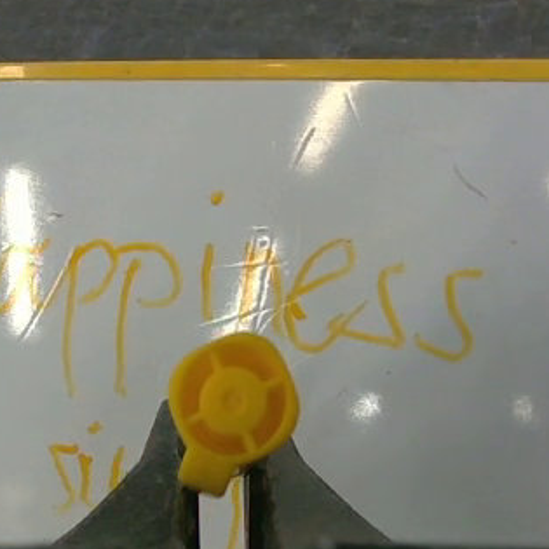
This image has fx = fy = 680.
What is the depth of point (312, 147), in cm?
20.7
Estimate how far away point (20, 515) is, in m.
0.268
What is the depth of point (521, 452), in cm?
20.8
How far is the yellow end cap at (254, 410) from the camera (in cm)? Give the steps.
Actual size: about 1.5 cm
Edges: (175, 420), (298, 405)
Apparent size = sqrt((298 - 175)^2 + (420 - 405)^2) = 124 px
Distance = focal length * actual size / apparent size = 680 * 1.5 / 124 = 8.2 cm
